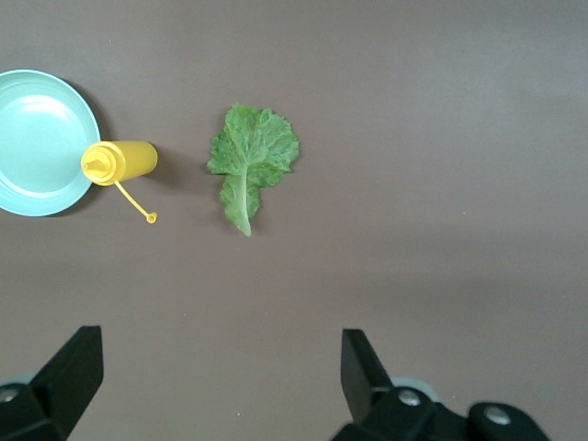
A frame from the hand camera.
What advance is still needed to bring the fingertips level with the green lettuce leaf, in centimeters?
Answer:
approximately 39.5 cm
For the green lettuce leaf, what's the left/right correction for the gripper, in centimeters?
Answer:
right: 1.9 cm
